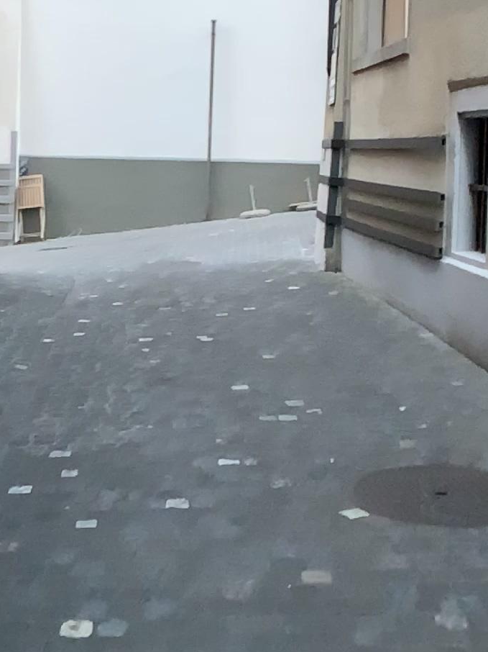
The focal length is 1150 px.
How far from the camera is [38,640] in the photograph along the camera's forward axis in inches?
127

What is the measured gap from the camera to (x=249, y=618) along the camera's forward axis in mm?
3361

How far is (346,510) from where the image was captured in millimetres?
4219

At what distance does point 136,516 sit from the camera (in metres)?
4.18

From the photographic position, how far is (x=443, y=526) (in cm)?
405
